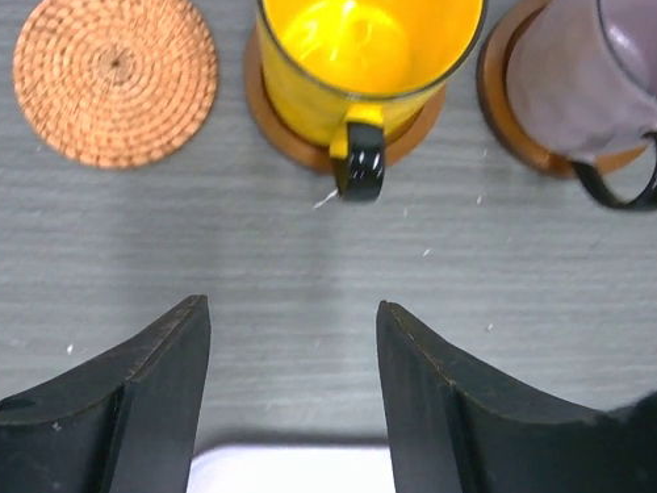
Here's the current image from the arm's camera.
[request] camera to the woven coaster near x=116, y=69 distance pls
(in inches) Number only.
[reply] 10.4
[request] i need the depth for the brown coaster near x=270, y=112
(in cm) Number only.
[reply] 26.8
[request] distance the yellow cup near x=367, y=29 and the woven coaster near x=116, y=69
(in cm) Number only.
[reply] 13.3
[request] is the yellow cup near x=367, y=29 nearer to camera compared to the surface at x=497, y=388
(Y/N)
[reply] N
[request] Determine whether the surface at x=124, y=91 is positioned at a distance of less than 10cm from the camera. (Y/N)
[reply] N
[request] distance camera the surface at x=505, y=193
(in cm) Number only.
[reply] 29.4
